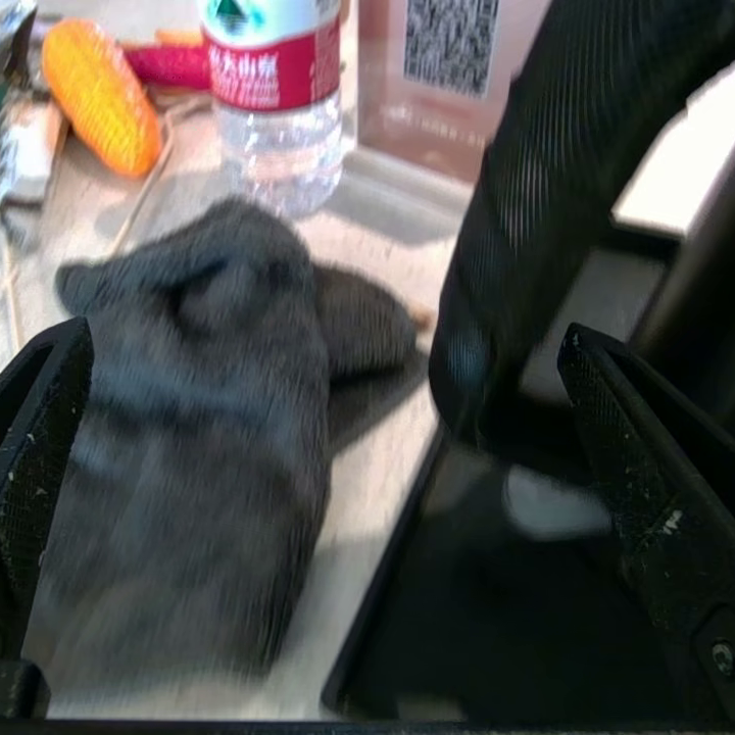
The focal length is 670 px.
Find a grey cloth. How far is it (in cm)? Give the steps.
Pixel: (256, 353)
Endpoints: (210, 669), (250, 205)
Span in pixels = sqrt((250 - 210)^2 + (669 - 205)^2) = 466 px
Real span: about 16.3 cm
Depth = focal length * real span / span in pixels = 670 * 16.3 / 466 = 23.4 cm
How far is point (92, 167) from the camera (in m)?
0.391
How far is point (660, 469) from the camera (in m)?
0.095
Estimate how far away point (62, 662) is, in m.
0.206
